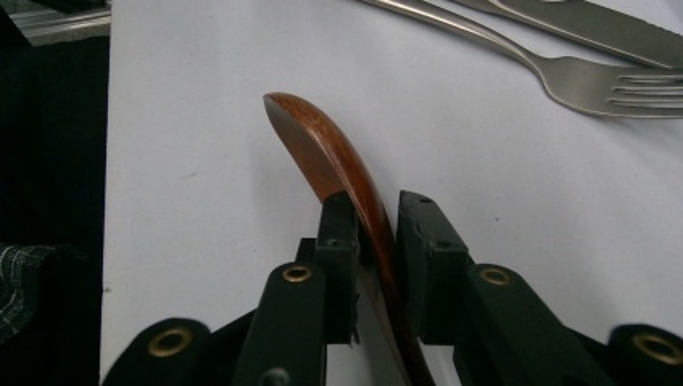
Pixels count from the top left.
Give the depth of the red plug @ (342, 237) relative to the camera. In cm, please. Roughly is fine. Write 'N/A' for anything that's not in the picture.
N/A

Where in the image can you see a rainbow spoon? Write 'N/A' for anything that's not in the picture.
N/A

What's the distance from my viewpoint to the brown wooden spoon @ (334, 164) (cm)? Roughly is fine. Write 'N/A' for anything that's not in the picture.
8 centimeters

